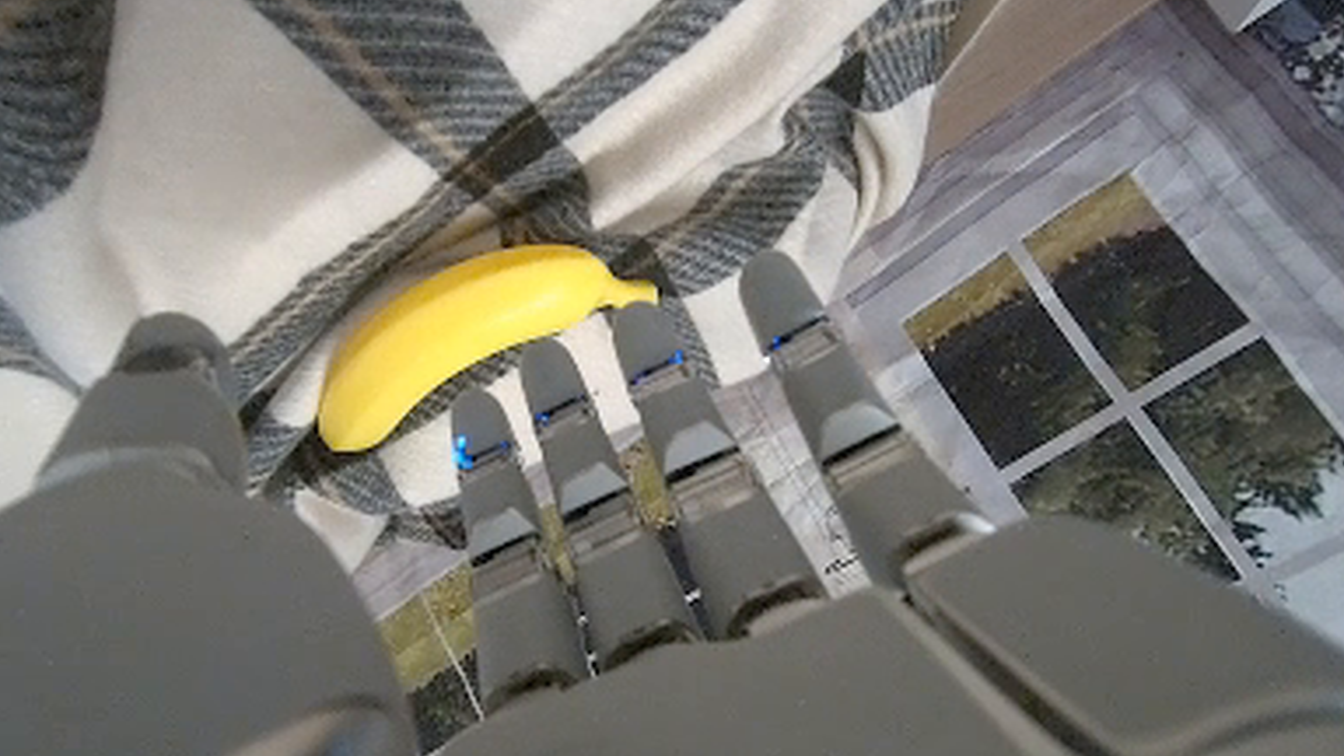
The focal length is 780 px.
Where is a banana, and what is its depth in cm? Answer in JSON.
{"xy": [502, 299], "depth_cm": 30.6}
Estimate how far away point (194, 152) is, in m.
0.21
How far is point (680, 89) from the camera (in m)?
0.30
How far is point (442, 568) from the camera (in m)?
0.72
